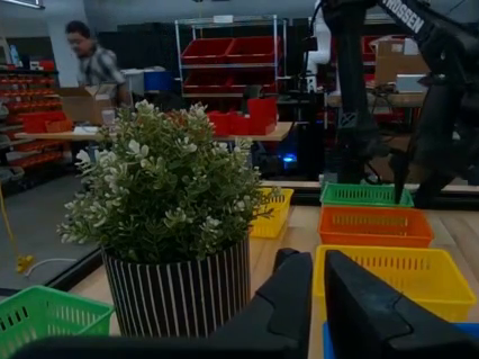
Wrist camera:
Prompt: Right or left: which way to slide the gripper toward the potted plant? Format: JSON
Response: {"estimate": "left"}

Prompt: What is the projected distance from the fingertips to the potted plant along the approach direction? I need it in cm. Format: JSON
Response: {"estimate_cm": 16.3}

